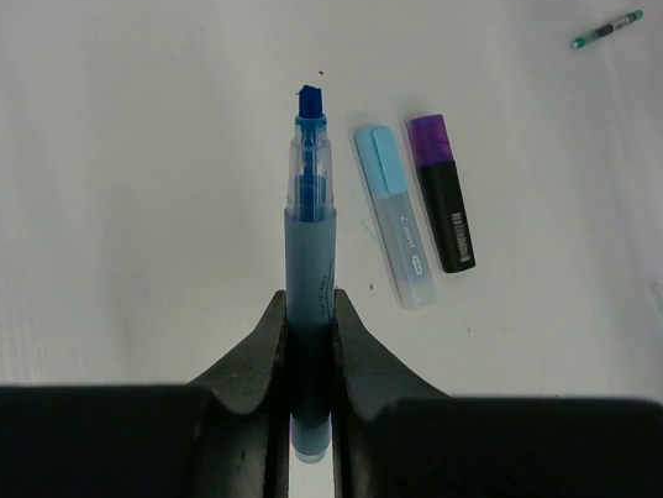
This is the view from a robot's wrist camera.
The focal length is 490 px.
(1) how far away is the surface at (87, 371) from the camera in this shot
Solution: 22.2 cm.
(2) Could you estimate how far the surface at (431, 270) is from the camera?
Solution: 32.5 cm.
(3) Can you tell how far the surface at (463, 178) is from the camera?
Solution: 34.7 cm.
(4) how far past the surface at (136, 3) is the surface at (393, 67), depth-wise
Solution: 7.7 cm.
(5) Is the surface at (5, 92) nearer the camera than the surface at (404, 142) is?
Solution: Yes.
